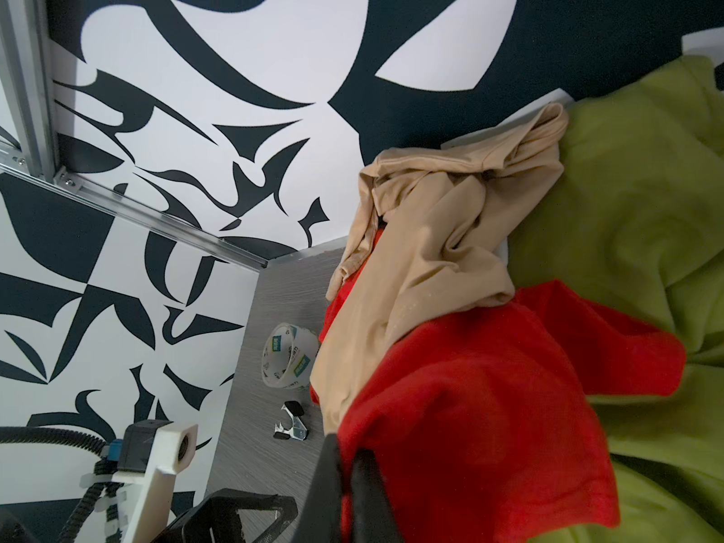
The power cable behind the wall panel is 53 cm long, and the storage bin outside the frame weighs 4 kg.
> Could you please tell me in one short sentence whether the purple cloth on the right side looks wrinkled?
The cloth on the right is actually green, and it does look wrinkled.
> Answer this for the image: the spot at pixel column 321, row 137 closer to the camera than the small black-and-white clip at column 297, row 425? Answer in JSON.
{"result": true}
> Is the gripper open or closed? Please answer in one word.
Closed
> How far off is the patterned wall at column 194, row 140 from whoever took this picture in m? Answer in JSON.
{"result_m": 0.38}
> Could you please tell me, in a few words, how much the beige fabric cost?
Sorry, I can't tell.
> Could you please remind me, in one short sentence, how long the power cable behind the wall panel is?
The power cable behind the wall panel is 53 cm long.
